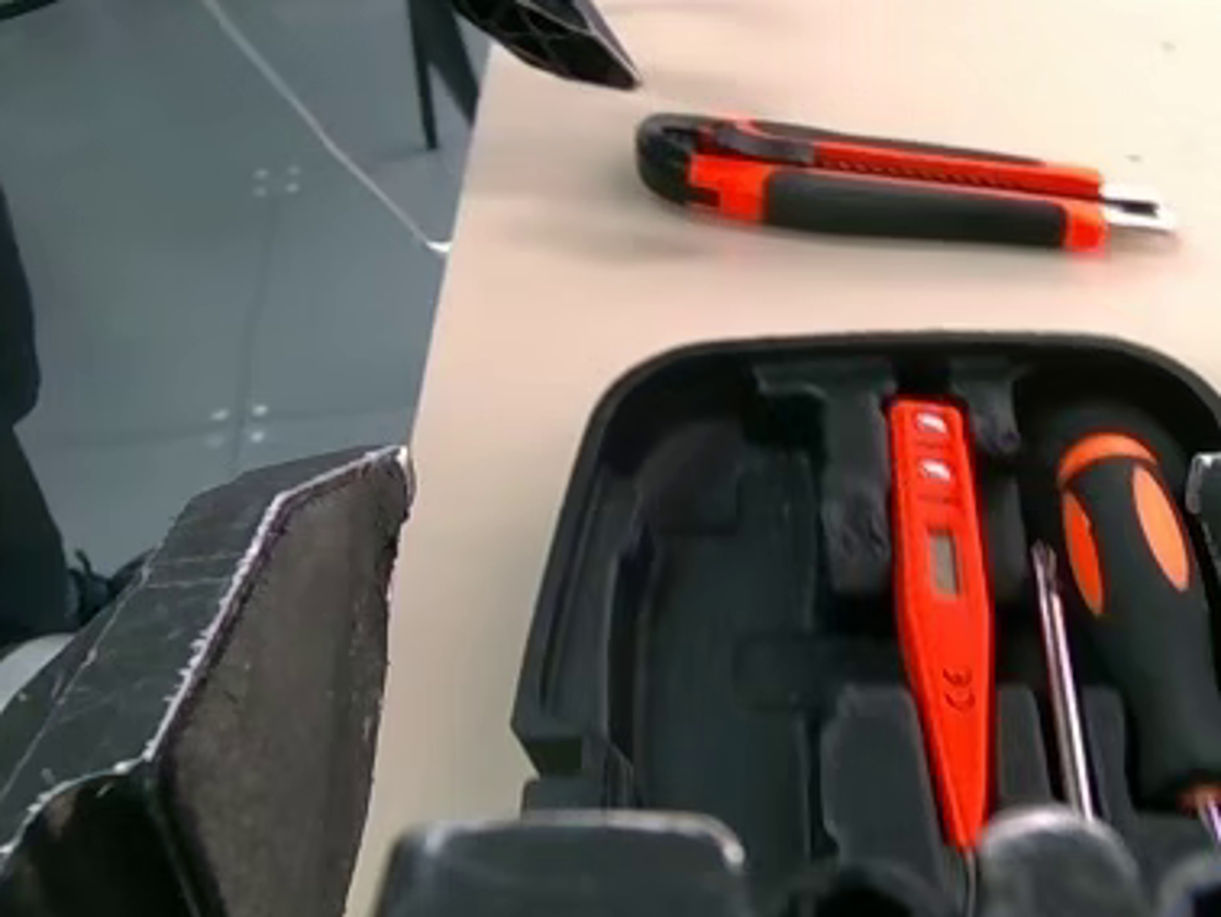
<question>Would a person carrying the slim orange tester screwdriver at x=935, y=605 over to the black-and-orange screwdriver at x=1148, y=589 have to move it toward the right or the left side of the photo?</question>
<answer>right</answer>
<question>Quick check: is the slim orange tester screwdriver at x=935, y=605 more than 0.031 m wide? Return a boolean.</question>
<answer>false</answer>
